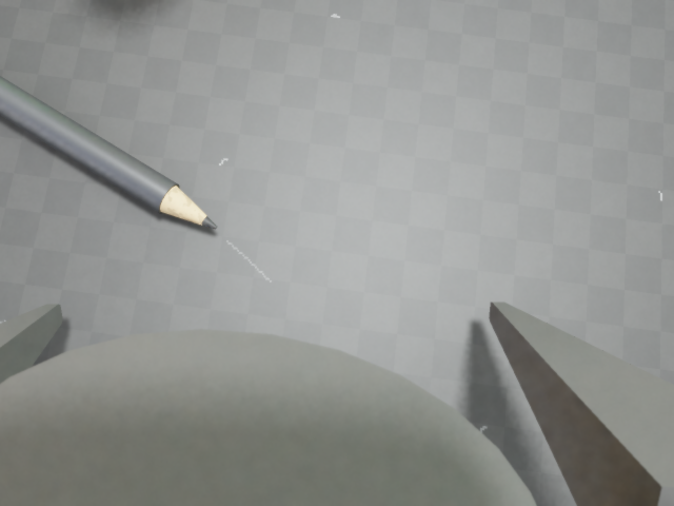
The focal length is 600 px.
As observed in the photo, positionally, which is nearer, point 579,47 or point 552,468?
point 552,468

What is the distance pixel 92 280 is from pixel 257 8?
0.083m

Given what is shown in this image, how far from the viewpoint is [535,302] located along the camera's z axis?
148mm

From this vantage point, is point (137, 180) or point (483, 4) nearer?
point (137, 180)

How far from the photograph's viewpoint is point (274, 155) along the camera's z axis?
0.151 meters

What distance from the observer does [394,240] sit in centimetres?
14.9

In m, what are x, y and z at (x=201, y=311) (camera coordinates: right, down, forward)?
(-0.032, 0.014, 0.142)

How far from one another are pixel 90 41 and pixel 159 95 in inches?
0.95

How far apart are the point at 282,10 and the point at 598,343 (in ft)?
0.382

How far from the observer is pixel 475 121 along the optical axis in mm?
156

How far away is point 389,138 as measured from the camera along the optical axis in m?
0.154

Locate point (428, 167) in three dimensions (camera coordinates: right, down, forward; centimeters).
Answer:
(2.3, -2.2, 15.3)

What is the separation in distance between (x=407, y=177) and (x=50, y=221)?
89 mm

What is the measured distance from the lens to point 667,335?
0.148 metres

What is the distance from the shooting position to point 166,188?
139 millimetres

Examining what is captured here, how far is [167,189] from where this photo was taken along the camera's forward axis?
0.457ft

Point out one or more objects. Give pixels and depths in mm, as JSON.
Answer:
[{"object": "pen", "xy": [38, 118], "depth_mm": 141}]
